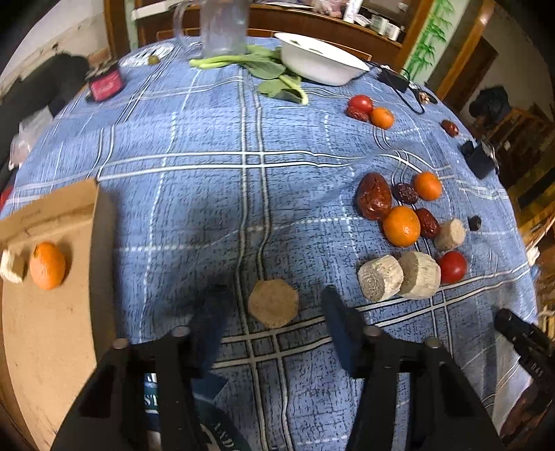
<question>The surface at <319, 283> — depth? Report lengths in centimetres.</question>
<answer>about 13.4 centimetres</answer>
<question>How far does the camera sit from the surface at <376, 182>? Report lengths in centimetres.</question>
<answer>about 15.4 centimetres</answer>
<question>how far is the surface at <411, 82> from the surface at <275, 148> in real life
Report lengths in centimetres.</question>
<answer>about 53.9 centimetres</answer>
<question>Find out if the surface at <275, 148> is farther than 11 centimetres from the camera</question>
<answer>yes</answer>
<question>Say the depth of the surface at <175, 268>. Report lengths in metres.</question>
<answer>about 0.123 metres</answer>
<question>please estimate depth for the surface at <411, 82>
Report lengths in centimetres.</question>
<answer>about 38.3 centimetres</answer>
